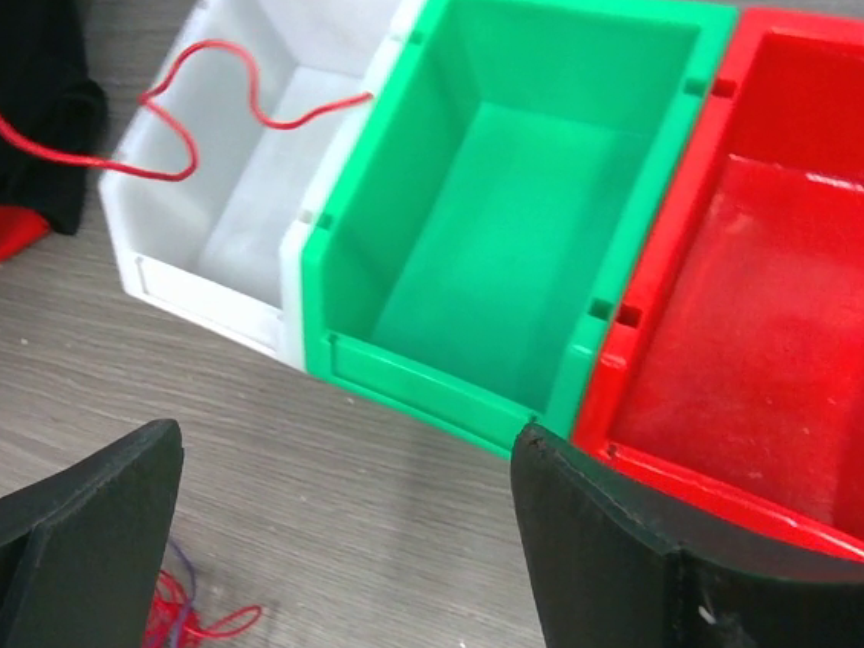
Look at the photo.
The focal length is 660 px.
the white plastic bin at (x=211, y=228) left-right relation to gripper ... Left.
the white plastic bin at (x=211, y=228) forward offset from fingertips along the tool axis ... 221 millimeters.
